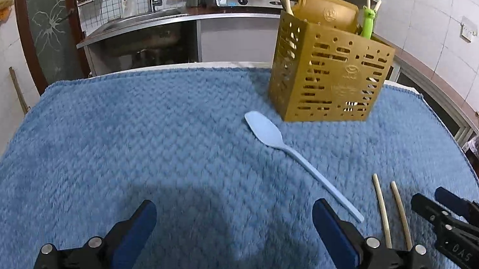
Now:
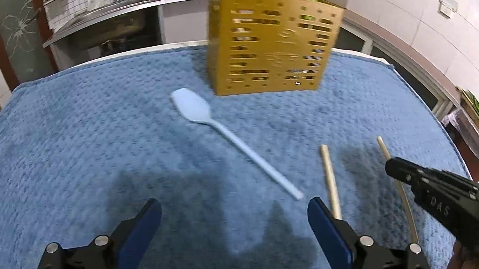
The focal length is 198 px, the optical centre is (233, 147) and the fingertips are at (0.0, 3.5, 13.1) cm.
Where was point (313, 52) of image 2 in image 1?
[368, 87]
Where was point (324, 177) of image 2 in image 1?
[377, 202]
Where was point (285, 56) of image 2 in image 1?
[347, 90]
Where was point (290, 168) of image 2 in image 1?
[353, 194]
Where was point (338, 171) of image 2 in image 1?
[387, 198]
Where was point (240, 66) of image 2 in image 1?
[309, 96]
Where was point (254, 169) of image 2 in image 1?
[326, 194]
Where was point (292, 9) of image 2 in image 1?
[358, 48]
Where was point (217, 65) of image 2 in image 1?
[290, 93]
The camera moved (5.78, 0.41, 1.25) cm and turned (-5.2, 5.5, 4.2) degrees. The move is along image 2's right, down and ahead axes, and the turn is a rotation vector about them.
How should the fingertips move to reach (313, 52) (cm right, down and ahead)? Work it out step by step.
Match in image 1: (368, 87)
Lens distortion: too large to triangulate
Depth ≈ 21.1 cm
Right of the camera ≈ 10.0 cm
Down from the camera ≈ -11.9 cm
From the fingertips = (right, down, depth) - fingertips = (10.0, -11.9, 21.1) - (0.0, 3.5, 13.1) = (10.0, -15.4, 8.0) cm
Between the fingers? no
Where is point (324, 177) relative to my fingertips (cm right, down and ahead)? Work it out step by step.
Match in image 1: (377, 202)
Lens distortion: too large to triangulate
Depth ≈ 17.3 cm
Right of the camera ≈ 8.8 cm
Down from the camera ≈ 2.8 cm
From the fingertips = (right, down, depth) - fingertips = (8.8, 2.8, 17.3) - (0.0, 3.5, 13.1) = (8.8, -0.7, 4.2) cm
Between the fingers? no
